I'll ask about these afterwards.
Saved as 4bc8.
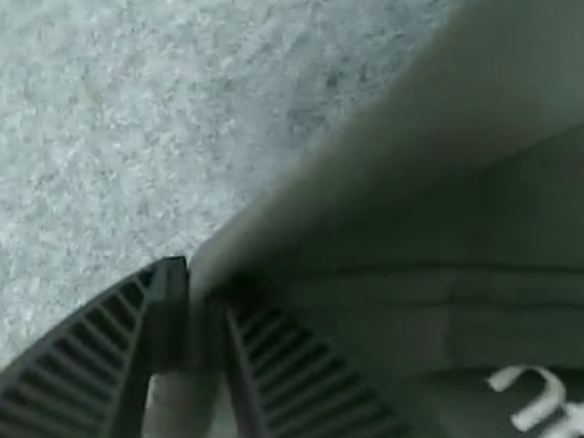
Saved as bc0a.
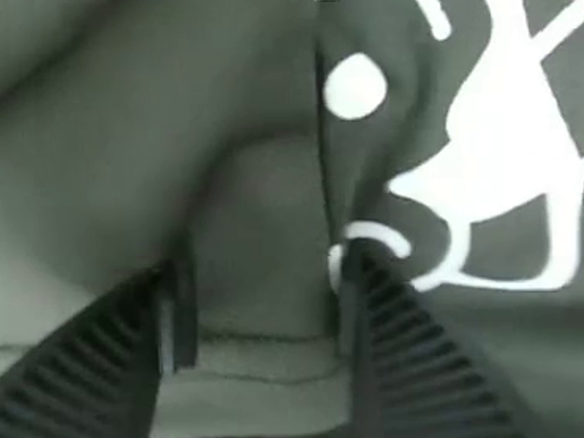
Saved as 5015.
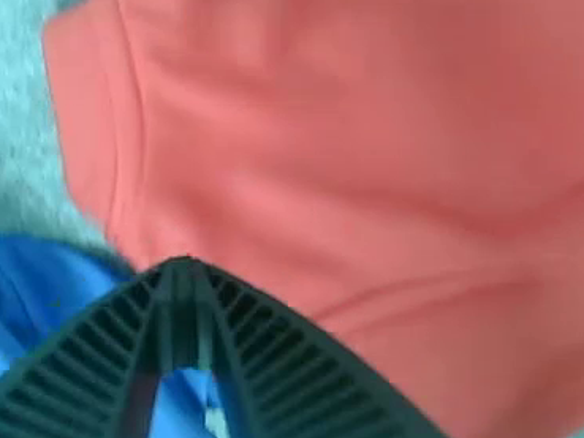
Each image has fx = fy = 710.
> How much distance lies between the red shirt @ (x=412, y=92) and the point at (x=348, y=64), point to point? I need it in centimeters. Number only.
2.2
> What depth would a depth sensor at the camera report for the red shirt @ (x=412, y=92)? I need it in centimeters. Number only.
22.5
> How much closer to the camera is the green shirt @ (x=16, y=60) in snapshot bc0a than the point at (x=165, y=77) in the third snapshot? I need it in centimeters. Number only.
11.2
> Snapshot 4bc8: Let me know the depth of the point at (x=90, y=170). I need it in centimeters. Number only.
23.0
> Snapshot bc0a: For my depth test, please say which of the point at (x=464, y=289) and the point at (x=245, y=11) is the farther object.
point at (x=464, y=289)
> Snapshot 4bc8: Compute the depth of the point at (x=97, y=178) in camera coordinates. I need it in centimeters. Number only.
22.9
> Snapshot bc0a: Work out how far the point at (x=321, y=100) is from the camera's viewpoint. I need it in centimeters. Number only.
11.6
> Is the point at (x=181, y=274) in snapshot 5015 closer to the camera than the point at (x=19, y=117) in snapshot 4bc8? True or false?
true
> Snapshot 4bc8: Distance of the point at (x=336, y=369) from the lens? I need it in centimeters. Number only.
10.3
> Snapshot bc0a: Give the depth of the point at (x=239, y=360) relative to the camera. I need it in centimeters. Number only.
13.4
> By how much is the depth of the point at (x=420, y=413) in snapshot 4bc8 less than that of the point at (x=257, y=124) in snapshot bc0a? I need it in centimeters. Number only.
2.3
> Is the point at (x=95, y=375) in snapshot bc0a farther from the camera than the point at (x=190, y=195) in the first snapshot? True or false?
false
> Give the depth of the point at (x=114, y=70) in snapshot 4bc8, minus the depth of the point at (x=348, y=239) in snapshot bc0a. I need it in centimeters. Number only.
10.3
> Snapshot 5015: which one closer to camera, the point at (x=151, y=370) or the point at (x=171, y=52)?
point at (x=151, y=370)
